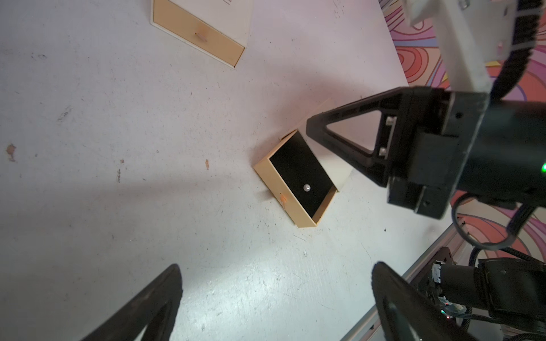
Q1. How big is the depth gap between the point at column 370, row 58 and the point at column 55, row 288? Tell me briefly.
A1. That's about 14.2 inches.

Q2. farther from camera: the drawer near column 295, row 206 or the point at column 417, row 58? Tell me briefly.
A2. Looks like the point at column 417, row 58.

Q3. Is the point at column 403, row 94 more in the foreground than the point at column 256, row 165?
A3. Yes.

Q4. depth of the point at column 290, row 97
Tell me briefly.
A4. Its depth is about 11.0 inches.

